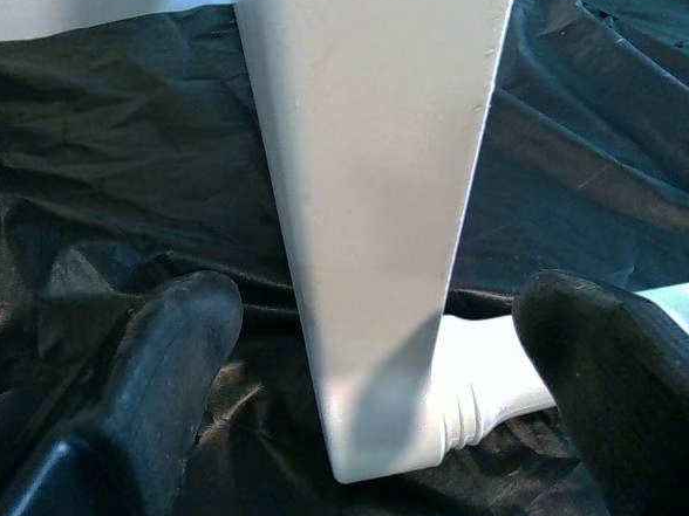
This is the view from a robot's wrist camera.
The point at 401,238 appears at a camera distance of 8.9 centimeters.
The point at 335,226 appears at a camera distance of 8.5 centimeters.
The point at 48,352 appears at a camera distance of 19.8 centimeters.
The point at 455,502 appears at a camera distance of 16.2 centimeters.
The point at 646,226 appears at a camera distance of 26.5 centimeters.
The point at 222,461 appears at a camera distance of 16.8 centimeters.
